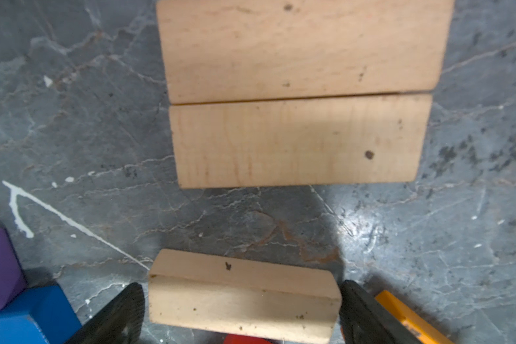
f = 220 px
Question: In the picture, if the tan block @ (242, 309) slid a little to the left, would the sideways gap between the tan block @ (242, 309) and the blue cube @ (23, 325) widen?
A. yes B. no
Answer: B

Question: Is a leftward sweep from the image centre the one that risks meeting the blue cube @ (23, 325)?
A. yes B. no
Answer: A

